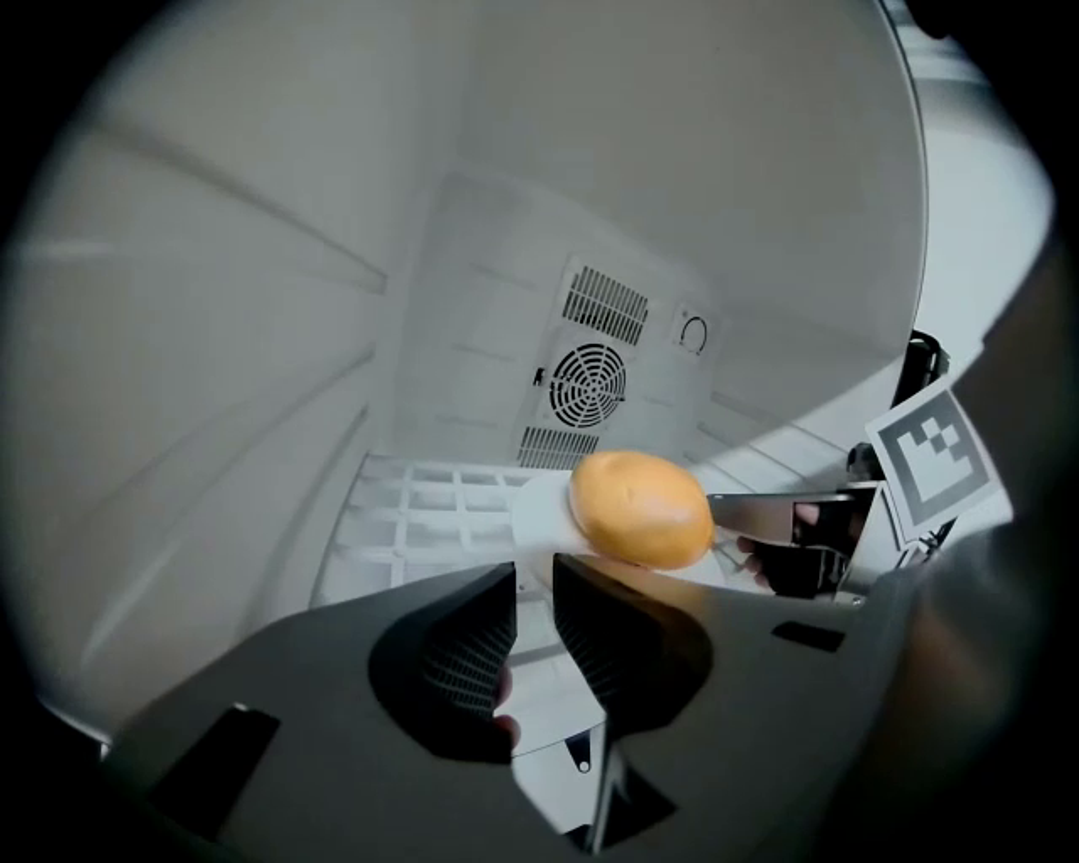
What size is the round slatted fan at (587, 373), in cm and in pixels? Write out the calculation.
Actual size ~ 7.9 cm
Edge pixels: (587, 344), (587, 427)
Size in pixels = 427 - 344 = 83 px
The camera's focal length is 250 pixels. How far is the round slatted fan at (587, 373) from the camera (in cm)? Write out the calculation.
Distance from the camera = focal length * actual size / size in pixels = 250 * 7.9 / 83 = 23.8 cm
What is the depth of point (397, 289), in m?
0.14
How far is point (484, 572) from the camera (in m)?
0.09
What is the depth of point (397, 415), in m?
0.19
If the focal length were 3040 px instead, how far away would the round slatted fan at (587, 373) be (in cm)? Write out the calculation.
Distance from the camera = focal length * actual size / size in pixels = 3040 * 7.9 / 83 = 289.3 cm
